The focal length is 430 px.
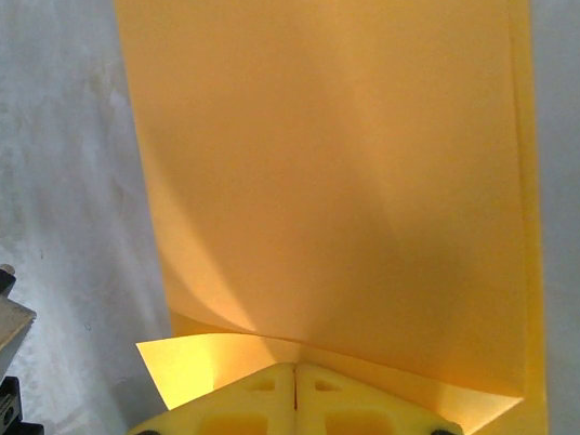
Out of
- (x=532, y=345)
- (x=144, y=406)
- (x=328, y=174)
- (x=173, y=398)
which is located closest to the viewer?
(x=532, y=345)

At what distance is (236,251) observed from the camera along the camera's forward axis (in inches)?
4.09

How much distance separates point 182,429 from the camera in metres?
0.06

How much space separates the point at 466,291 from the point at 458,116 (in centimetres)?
2.7

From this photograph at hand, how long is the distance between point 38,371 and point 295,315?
235 mm

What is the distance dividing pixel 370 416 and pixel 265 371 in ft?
0.08

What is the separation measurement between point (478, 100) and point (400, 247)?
0.03m

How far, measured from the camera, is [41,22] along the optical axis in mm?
172

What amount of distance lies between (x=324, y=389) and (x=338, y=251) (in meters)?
0.03

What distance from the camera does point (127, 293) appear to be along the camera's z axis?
0.15m

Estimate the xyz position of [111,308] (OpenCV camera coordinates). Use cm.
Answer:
(-6.8, 3.5, 16.2)

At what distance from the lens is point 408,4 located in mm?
66

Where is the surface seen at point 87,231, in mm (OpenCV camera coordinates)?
(-81, 5, 169)

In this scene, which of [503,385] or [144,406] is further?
[144,406]

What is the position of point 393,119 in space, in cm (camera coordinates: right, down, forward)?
(1.7, -1.6, 7.0)

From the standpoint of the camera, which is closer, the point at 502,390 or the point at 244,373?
the point at 502,390

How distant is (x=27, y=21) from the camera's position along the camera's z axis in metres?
0.18

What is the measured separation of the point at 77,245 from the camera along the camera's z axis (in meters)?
0.18

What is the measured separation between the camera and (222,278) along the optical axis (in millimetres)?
109

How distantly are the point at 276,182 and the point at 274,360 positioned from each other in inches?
1.65

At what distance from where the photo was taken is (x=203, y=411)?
0.228 feet

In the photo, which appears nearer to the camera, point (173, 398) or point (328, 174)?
point (328, 174)

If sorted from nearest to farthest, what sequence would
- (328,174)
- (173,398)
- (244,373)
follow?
1. (328,174)
2. (244,373)
3. (173,398)
